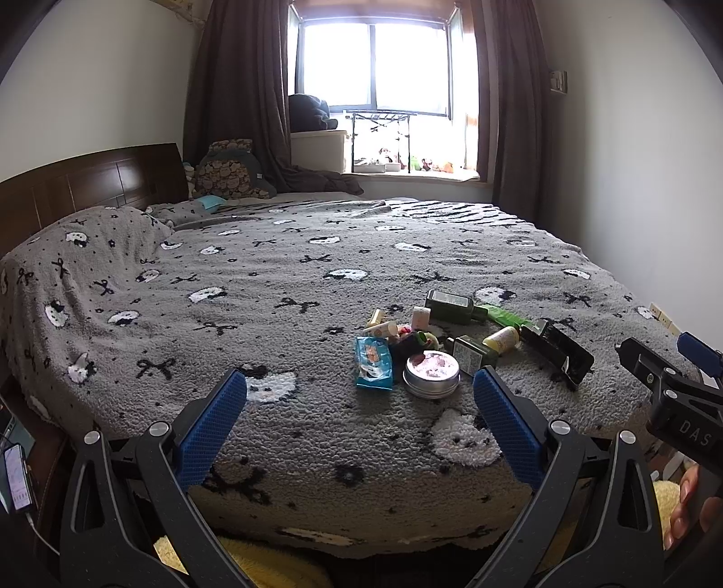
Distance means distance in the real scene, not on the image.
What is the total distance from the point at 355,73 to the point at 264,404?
268.2 centimetres

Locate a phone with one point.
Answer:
[16, 474]

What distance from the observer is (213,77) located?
1292 millimetres

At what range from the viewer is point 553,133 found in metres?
1.431

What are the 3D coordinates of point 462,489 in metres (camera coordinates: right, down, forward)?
(0.100, 0.198, 0.213)

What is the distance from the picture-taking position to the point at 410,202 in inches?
55.70

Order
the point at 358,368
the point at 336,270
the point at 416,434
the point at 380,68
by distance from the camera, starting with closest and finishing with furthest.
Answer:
the point at 416,434 < the point at 358,368 < the point at 336,270 < the point at 380,68

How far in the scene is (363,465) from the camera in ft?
0.757

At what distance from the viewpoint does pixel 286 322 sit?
442 millimetres

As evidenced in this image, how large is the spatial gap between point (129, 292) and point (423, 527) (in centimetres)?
79.1

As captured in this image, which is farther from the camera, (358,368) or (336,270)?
(336,270)

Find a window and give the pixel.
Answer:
(374, 68)

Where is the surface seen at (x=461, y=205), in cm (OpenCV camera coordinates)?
(52.8, -45.9, 138.1)

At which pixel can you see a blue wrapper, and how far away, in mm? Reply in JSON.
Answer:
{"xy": [373, 363], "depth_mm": 334}

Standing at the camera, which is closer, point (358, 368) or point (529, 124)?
point (358, 368)

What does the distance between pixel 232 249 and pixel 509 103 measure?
187.9 centimetres

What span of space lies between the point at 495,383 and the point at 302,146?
1902 millimetres

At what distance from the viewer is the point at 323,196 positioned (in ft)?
5.142

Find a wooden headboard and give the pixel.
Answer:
(91, 185)

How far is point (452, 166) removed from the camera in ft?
7.401

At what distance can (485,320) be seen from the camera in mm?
430

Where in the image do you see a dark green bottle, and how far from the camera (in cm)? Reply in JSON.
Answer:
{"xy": [452, 308], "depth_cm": 42.9}

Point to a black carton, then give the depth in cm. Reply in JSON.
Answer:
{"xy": [558, 353], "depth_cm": 29.6}
